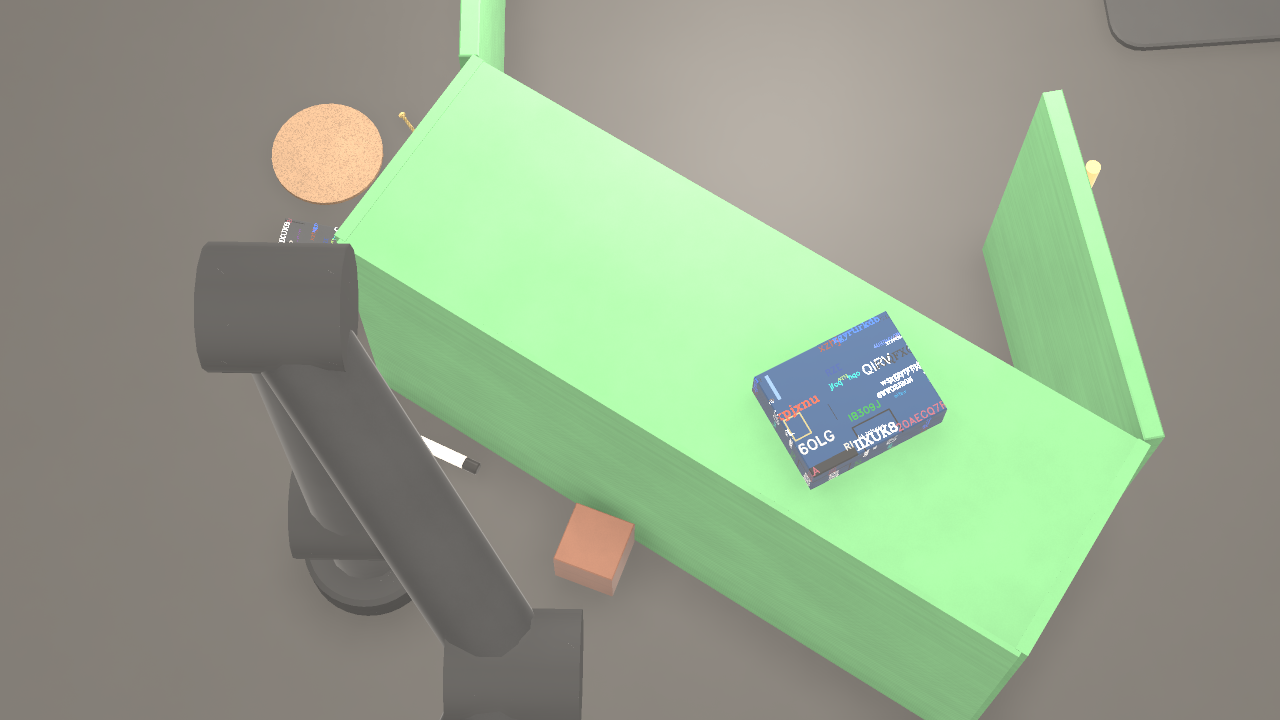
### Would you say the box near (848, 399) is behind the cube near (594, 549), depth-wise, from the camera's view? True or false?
False

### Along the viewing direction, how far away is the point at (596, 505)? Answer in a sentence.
Relative to the camera, the point at (596, 505) sits at a depth of 1.55 m.

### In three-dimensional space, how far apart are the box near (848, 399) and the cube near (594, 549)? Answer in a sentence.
The box near (848, 399) and the cube near (594, 549) sit about 0.30 m from each other.

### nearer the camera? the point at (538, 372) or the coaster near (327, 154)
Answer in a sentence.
Measured from the camera, the closer of the point at (538, 372) and the coaster near (327, 154) is the point at (538, 372).

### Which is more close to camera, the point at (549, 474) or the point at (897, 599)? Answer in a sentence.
Of the point at (549, 474) and the point at (897, 599), the shallower in depth is the point at (897, 599).

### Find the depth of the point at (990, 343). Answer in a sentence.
From the lens, the point at (990, 343) is about 1.63 m away.

